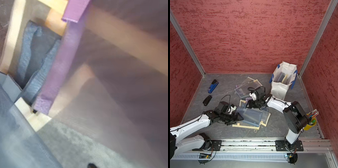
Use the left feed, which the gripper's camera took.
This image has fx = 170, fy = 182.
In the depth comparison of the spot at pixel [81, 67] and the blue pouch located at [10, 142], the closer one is the spot at pixel [81, 67].
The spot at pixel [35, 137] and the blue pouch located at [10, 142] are 3 cm apart.
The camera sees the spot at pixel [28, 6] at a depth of 14 cm.
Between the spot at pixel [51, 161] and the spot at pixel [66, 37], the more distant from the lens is the spot at pixel [51, 161].
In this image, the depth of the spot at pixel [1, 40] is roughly 18 cm.
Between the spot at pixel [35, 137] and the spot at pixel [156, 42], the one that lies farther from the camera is the spot at pixel [35, 137].
